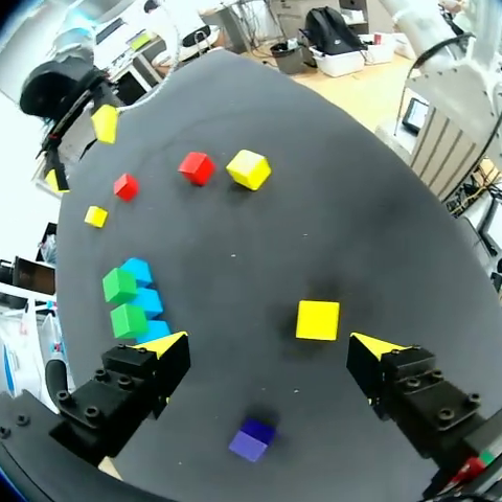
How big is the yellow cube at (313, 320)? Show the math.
Physical size ≈ 3.2 cm
Endpoints: (297, 319), (338, 322)
Size in pixels = √((338 - 297)² + (322 - 319)²) = 41 px
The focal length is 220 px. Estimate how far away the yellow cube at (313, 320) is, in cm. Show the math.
Distance from the camera = focal length · physical size / size in pixels = 220 · 3.2 / 41 = 17.2 cm
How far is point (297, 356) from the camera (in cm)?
18.8
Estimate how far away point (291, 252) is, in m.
0.215
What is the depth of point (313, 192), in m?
0.226
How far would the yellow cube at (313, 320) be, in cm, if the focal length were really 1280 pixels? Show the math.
Distance from the camera = focal length · physical size / size in pixels = 1280 · 3.2 / 41 = 99.9 cm
